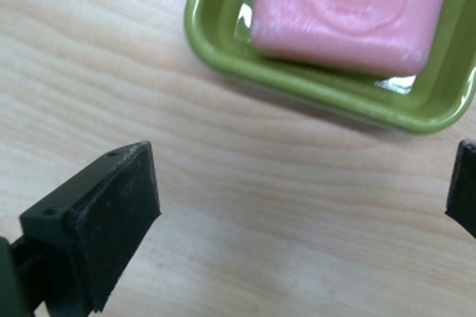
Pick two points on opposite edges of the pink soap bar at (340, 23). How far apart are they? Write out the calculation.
Physical span ≈ 7.5 cm
Edge pixels: (251, 23), (436, 23)
Span in pixels = 436 - 251 = 185 px
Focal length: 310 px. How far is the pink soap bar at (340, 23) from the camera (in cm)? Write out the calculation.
Depth = focal length * physical span / span in pixels = 310 * 7.5 / 185 = 12.6 cm
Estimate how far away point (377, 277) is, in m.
0.184
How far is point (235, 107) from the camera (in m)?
0.167
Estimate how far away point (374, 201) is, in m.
0.177
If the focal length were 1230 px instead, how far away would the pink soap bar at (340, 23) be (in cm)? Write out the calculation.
Depth = focal length * physical span / span in pixels = 1230 * 7.5 / 185 = 49.9 cm
